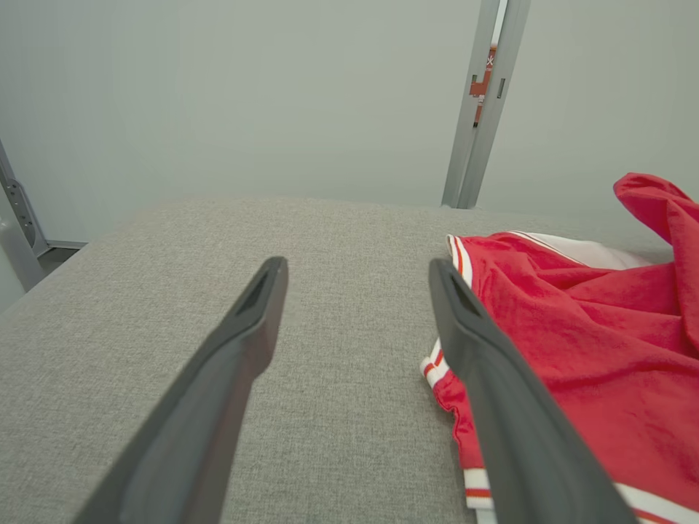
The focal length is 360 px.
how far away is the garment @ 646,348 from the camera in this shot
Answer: 216 mm.
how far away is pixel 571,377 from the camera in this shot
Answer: 214 mm.
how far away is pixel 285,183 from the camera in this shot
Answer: 774 mm.
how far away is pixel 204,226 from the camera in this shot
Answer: 392 mm.
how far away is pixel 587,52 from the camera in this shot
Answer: 612 mm.
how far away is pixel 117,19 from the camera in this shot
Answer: 605 mm.
